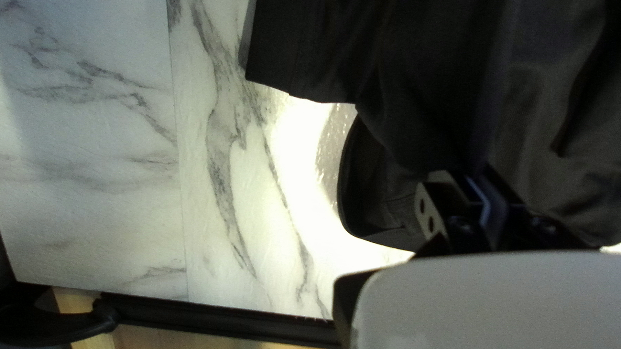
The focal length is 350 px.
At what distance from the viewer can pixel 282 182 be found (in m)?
0.258

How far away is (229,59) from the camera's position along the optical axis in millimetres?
220

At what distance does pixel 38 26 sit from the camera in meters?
0.218

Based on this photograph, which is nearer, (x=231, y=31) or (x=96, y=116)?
(x=231, y=31)

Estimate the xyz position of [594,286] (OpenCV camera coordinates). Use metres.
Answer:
(0.056, 0.021, 0.070)

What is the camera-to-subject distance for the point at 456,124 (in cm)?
16.0

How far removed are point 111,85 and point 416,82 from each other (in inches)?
7.69

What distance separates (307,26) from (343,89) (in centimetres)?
4.1

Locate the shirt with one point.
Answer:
[413,122]

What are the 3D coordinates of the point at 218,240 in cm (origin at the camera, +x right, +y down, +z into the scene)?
(-7.6, 4.7, 28.6)

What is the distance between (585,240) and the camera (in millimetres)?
239

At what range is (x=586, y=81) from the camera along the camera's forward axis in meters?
0.201

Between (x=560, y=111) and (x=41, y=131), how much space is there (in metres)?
0.345

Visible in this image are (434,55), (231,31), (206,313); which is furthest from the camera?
(206,313)

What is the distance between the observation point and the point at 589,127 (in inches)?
8.07

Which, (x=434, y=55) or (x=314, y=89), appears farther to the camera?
(x=314, y=89)

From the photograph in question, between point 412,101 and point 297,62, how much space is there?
7.7cm

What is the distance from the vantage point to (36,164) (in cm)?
26.3
